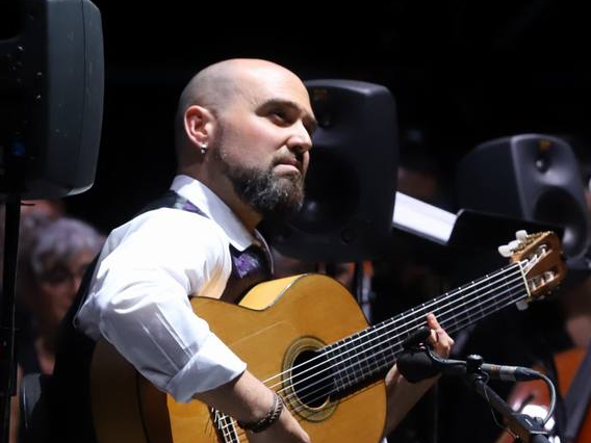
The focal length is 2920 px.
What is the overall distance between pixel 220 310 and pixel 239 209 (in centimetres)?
53

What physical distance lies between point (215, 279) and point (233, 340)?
19cm

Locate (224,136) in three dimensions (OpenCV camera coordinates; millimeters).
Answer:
(-155, -184, 6352)

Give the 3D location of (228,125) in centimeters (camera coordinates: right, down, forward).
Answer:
(-15, -21, 637)

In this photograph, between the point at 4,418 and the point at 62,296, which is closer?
the point at 4,418

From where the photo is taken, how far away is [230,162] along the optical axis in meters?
6.30

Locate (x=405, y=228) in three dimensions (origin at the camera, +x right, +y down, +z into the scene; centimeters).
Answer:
(29, 2, 780)

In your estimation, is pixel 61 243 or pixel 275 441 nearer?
pixel 275 441

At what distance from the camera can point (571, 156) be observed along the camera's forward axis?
8.72m

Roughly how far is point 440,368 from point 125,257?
2.17 feet

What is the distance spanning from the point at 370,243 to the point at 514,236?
528 millimetres

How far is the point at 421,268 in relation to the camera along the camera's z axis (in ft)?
29.6

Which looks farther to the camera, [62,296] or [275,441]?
[62,296]

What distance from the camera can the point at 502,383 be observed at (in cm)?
878

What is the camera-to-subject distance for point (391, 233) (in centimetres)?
803

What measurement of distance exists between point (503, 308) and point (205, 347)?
171cm

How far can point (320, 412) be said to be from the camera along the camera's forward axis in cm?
622

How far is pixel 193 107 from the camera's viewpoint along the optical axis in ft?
21.3

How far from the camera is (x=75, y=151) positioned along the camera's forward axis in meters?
6.03

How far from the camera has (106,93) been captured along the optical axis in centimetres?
1313

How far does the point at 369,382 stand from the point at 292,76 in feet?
2.53
